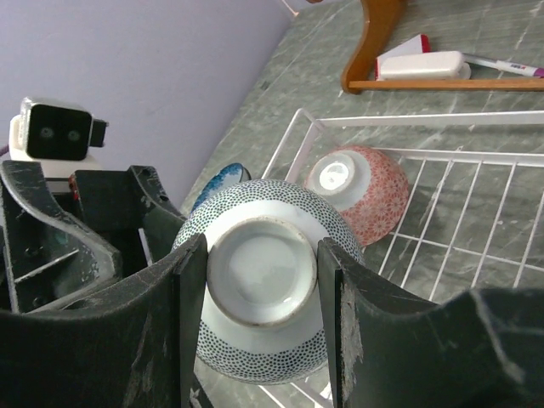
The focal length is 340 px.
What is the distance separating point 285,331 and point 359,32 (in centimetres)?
57.3

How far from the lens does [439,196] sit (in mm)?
359

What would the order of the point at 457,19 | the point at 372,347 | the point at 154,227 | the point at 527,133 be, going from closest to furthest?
the point at 372,347 → the point at 154,227 → the point at 527,133 → the point at 457,19

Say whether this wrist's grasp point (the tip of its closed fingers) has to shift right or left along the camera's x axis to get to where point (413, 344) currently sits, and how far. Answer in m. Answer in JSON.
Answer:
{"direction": "right", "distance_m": 0.023}

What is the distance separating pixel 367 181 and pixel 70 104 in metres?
0.259

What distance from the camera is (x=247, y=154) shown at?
64.7 centimetres

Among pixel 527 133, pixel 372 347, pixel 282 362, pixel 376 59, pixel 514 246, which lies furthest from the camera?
pixel 376 59

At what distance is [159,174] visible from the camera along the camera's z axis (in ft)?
2.382

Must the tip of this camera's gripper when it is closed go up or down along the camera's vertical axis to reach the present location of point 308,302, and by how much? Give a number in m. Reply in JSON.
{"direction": "down", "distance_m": 0.026}

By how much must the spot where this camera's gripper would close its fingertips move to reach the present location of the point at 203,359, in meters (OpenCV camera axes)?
(-0.032, 0.058, 0.008)

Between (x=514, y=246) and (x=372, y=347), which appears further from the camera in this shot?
(x=514, y=246)

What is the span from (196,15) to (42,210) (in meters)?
0.626

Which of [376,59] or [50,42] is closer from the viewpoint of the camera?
[376,59]

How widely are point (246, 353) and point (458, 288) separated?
243 mm

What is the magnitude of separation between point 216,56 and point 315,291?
695 mm

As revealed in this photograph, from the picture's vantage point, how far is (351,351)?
0.084 meters

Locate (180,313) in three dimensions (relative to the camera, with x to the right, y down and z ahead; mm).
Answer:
(-31, 36, 107)

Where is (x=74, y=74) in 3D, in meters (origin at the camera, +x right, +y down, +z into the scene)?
(-0.362, -0.226, 0.587)

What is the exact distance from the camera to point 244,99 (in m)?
0.754

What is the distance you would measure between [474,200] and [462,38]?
23.1cm

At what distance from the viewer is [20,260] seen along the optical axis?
0.627ft

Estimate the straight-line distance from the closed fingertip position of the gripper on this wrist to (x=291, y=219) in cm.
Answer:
1.3

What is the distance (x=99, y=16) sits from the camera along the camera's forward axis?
58.5cm

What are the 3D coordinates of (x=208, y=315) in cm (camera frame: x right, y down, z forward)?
(-3.1, 5.1, 14.8)

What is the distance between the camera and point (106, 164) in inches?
25.91

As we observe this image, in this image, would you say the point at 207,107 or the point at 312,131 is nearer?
the point at 312,131

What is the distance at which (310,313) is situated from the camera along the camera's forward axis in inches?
5.74
